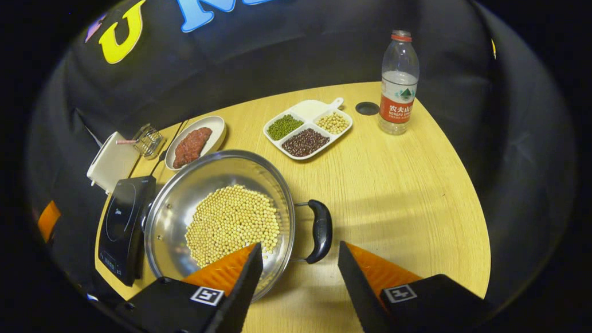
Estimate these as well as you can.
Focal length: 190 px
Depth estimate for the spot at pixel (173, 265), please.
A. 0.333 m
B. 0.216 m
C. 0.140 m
B.
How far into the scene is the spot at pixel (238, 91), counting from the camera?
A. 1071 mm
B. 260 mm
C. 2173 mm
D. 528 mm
D.
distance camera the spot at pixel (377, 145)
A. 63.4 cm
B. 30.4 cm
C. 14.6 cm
B.
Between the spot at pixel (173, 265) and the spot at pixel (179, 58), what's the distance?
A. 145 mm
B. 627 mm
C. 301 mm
B.
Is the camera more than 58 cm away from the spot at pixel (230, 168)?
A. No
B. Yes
A.
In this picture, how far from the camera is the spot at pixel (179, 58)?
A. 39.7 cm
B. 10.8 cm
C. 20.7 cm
A.
